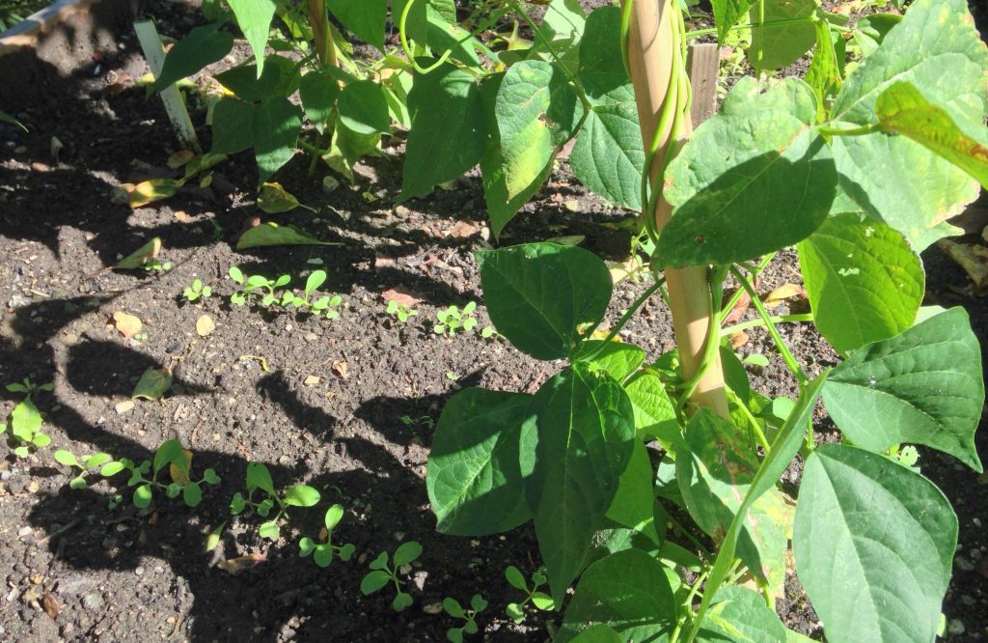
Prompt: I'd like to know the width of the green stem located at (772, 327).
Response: About 0.3 centimeters across.

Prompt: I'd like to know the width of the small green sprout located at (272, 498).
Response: About 4.4 centimeters across.

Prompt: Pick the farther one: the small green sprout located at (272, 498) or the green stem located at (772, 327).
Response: Probably the small green sprout.

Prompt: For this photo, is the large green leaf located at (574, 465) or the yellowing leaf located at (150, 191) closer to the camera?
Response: the large green leaf

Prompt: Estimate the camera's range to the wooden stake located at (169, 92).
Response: Estimated at 96.6 centimeters.

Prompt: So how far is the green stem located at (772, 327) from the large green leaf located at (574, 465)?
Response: Approximately 11.2 centimeters.

